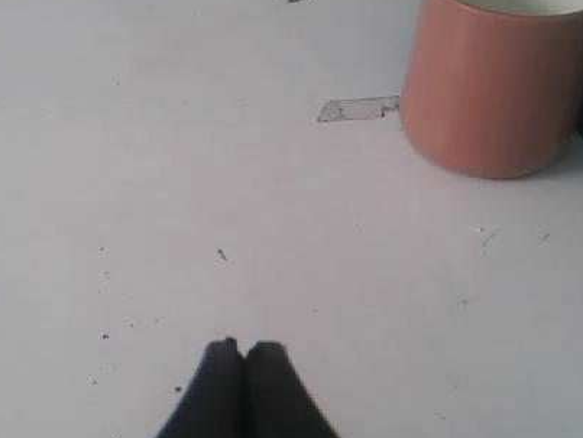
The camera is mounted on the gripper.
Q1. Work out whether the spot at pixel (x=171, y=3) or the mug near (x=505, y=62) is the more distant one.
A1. the spot at pixel (x=171, y=3)

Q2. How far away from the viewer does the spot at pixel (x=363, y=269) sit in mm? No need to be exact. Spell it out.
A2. three hundred fourteen millimetres

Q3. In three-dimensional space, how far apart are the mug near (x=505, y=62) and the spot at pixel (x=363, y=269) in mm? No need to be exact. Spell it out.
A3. one hundred six millimetres

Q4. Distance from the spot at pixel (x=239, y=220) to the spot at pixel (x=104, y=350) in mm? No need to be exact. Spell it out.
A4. ninety-one millimetres

